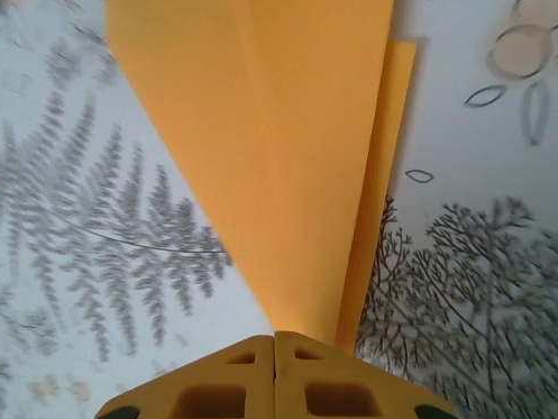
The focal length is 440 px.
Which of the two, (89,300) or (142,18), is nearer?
(142,18)

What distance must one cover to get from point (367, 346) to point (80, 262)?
0.121m

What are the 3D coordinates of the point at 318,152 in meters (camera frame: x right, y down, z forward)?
(0.009, -0.013, 0.103)

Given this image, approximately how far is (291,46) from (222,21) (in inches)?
0.94

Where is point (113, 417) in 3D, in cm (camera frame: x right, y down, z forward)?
(-2.3, 2.9, 6.2)

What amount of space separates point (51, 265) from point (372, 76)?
160 mm

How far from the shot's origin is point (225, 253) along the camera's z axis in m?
0.128

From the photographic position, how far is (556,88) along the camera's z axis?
0.077m

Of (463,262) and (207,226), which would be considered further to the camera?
(207,226)

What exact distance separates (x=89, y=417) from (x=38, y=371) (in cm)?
4.2

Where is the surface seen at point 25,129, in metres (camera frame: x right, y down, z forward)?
(-0.109, -0.034, 0.186)

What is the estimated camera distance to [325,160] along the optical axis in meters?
0.102

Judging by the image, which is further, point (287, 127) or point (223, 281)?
point (223, 281)

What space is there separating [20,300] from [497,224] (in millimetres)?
212

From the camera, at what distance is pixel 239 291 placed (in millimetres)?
127

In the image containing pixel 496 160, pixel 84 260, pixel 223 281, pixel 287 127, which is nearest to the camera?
pixel 496 160

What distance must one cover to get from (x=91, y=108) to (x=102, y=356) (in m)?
0.096

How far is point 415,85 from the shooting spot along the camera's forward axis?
9.0cm

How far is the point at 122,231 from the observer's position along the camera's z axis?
6.10 inches

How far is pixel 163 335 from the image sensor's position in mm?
150

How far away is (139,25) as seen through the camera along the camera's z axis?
0.134m

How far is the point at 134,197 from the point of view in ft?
0.487

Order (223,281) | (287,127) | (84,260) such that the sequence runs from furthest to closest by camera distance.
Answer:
(84,260), (223,281), (287,127)
